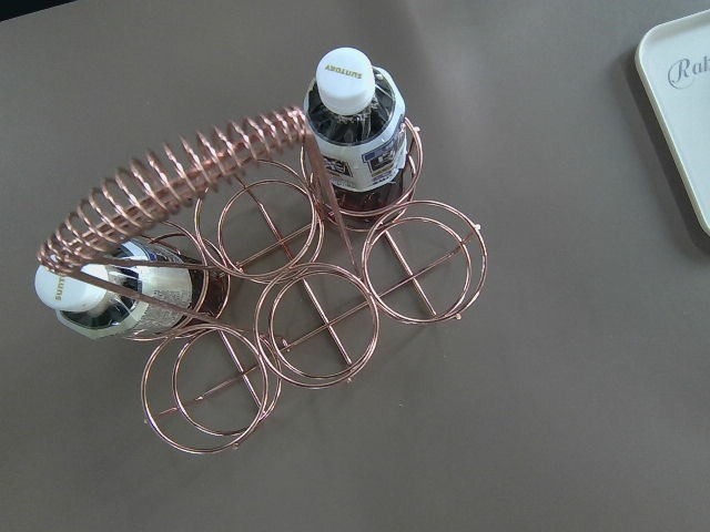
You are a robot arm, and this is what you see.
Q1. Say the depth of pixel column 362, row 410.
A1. 459 mm.

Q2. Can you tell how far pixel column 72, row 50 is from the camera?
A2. 506 mm.

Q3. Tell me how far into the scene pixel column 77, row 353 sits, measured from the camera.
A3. 471 mm.

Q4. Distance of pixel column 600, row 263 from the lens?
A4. 471 mm.

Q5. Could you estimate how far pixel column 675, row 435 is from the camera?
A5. 451 mm.

